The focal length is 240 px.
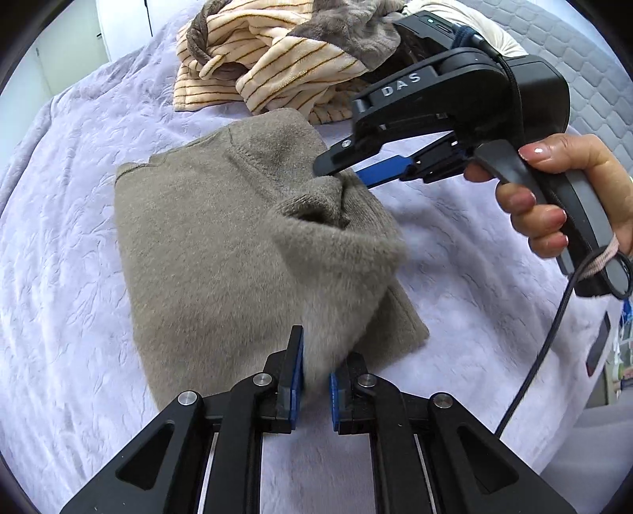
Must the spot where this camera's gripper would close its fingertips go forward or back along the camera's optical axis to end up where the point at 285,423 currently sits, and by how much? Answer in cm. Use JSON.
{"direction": "back", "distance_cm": 6.9}

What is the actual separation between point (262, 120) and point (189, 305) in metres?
0.185

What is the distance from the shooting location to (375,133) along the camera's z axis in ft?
0.365

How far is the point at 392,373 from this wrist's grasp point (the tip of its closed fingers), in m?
0.053

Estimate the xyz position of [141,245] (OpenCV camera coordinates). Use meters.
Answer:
(-0.118, -0.014, 0.131)

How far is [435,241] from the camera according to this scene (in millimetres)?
178

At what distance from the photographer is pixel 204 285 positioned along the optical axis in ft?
0.421

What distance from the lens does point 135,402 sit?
10.1cm

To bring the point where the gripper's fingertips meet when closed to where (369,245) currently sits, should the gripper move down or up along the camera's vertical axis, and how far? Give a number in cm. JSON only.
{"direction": "up", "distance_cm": 4.2}

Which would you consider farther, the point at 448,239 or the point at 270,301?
the point at 448,239

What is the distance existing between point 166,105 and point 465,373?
1.492 feet

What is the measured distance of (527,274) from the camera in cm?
16.0

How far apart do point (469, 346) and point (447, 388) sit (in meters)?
0.033

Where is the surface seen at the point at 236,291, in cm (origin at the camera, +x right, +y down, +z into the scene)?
(-4.6, 1.4, 13.1)

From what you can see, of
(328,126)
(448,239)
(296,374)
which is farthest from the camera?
(328,126)

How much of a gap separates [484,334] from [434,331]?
44mm

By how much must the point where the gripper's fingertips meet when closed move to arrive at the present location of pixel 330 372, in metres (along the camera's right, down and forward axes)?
(0.005, 0.003, -0.048)

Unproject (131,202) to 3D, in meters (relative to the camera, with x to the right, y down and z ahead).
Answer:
(-0.152, -0.053, 0.150)

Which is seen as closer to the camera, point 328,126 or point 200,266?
point 200,266

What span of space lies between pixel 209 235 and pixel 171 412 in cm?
11.7

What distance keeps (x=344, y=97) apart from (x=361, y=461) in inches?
15.67

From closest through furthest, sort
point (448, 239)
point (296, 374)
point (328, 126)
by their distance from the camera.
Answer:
point (296, 374) → point (448, 239) → point (328, 126)

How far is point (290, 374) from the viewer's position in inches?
3.01

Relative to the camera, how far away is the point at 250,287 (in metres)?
0.134

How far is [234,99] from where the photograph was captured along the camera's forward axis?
279mm

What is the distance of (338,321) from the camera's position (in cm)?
8.2

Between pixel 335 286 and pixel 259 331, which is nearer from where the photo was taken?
pixel 335 286
